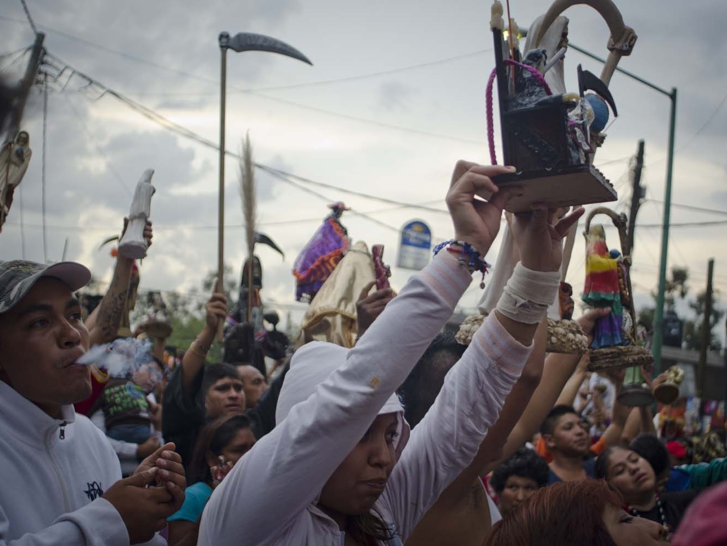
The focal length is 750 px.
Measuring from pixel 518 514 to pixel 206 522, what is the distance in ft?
2.76

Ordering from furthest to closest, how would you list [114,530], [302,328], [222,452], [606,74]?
[302,328] > [222,452] > [606,74] > [114,530]

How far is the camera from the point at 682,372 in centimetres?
707

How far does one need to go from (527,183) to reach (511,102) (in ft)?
0.96

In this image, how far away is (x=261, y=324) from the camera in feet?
22.9

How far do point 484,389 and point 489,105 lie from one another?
0.89 metres

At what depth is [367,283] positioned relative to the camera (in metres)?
4.47

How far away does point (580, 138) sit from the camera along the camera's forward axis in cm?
228

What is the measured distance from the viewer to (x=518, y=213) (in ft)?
7.80

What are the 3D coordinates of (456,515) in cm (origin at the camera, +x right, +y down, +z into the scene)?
(35, 90, 279)

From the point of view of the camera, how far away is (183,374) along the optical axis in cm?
449

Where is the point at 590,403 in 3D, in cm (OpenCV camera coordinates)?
(274, 157, 902)

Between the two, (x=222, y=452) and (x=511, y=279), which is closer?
(x=511, y=279)

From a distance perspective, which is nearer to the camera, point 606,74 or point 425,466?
point 425,466

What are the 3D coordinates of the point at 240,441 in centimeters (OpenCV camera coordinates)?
(-62, 85, 380)

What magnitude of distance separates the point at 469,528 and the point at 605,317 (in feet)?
5.47

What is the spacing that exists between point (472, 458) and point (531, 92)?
1.16 metres

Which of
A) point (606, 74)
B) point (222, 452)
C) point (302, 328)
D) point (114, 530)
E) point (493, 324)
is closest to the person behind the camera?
point (114, 530)

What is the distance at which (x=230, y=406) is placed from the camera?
4.92m

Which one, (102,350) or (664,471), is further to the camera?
(664,471)

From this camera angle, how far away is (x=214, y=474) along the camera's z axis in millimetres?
3599

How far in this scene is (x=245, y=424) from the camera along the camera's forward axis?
3.88m

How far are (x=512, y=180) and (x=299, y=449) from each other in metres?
0.96
